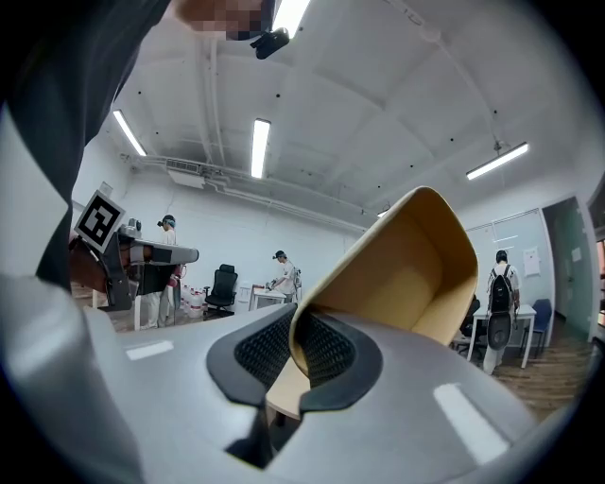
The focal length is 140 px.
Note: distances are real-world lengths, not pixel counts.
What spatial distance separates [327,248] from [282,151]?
2989 mm

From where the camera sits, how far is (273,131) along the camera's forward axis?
2605mm

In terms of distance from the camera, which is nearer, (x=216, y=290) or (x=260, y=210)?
(x=216, y=290)

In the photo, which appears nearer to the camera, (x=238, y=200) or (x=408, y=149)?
(x=408, y=149)

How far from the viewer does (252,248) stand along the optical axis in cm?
360.2

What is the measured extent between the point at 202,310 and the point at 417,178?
6.052m

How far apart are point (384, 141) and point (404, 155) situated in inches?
25.46

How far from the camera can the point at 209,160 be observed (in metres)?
2.867

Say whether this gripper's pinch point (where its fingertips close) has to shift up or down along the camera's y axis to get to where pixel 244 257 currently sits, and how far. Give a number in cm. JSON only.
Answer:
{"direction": "down", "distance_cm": 43.8}

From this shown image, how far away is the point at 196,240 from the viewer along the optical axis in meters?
3.145

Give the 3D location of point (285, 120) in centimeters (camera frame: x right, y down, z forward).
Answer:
(-34.9, -233.4, 233.8)

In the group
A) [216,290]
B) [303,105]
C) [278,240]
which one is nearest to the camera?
[303,105]

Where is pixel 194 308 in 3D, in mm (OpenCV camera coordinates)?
(-2230, 1448, 2343)

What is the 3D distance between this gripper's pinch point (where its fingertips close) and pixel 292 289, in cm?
324.0

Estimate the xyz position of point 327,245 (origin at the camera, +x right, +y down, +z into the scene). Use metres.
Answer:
(0.774, 0.215, 4.382)

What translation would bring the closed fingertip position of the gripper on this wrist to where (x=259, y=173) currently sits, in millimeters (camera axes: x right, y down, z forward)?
(-818, -1297, 2422)

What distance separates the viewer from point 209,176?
303.5cm

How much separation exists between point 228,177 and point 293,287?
3182mm

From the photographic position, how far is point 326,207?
15.075ft

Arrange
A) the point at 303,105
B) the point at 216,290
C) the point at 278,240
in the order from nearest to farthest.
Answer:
the point at 303,105, the point at 216,290, the point at 278,240

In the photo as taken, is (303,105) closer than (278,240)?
Yes

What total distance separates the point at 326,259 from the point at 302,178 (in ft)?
8.404

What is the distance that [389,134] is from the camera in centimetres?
224.5

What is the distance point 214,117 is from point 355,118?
273.6 cm

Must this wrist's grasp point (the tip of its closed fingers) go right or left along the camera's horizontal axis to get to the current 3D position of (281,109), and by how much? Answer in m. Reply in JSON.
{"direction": "left", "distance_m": 0.391}

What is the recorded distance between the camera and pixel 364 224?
16.027ft

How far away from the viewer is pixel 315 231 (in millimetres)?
4354
